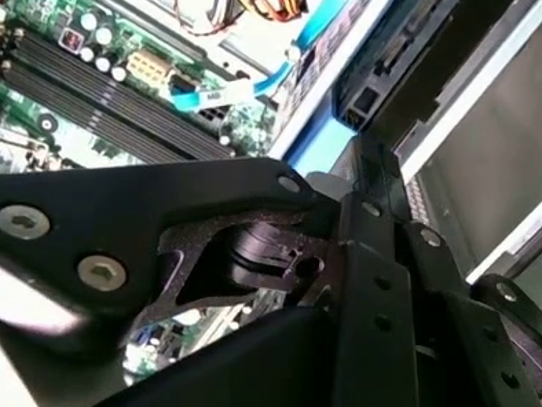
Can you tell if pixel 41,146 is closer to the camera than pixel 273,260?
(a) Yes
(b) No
b
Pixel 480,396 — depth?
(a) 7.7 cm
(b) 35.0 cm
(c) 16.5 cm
a
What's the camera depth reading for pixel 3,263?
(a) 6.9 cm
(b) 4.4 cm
a
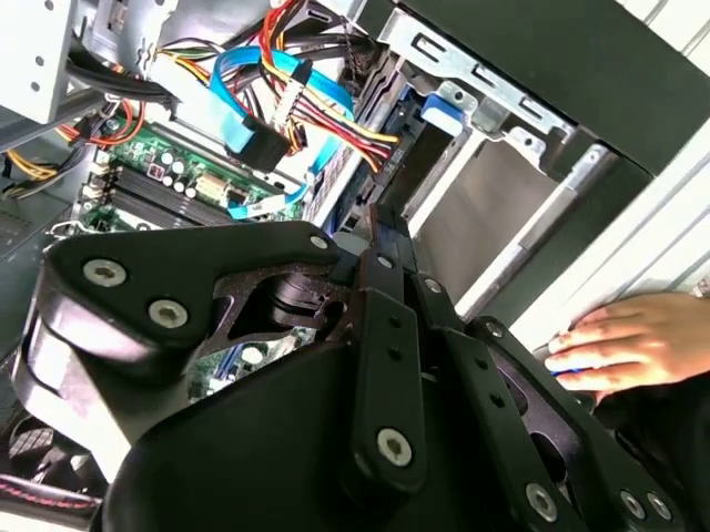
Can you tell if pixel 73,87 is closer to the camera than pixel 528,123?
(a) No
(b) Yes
a
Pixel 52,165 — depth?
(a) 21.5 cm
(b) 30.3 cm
b
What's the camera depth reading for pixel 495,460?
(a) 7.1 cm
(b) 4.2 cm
a
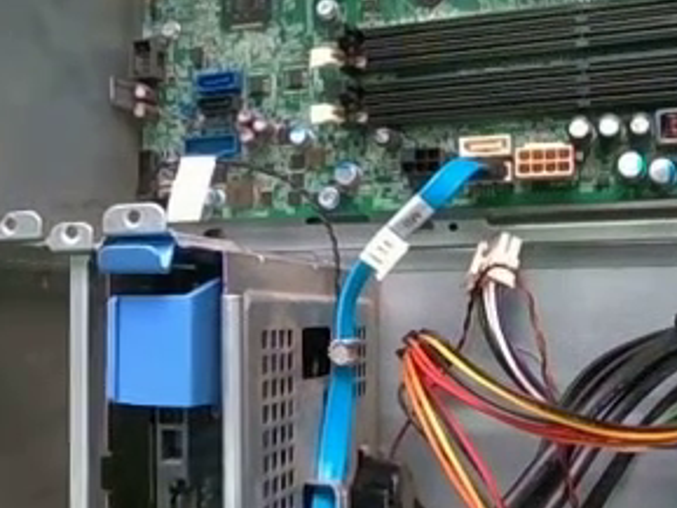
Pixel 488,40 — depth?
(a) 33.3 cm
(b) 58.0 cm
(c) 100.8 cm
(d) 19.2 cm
a
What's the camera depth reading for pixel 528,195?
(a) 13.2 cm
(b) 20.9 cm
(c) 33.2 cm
c
